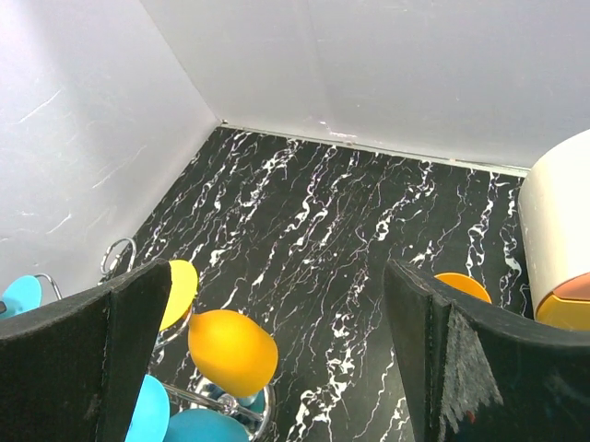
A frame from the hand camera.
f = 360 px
The rack seen at (x=265, y=412) lies at roughly fifty-five centimetres from the camera.
Between the rack seen at (x=265, y=412) and the white cylinder seen at (x=558, y=212), the distance is forty-seven centimetres.
From the viewpoint of this photo, the surface at (x=408, y=27) is fifty-six centimetres away.
In terms of distance to the camera, between the surface at (x=484, y=113) and the surface at (x=503, y=17) the larger belongs to the surface at (x=484, y=113).
The white cylinder seen at (x=558, y=212) lies at roughly thirty-eight centimetres from the camera.
From the lens, the surface at (x=396, y=383) is about fifty-three centimetres away.
From the camera's viewpoint, the closer of the surface at (x=277, y=373) and the surface at (x=138, y=306) is the surface at (x=138, y=306).
Looking through the camera, the surface at (x=576, y=152) is about thirty-nine centimetres away.
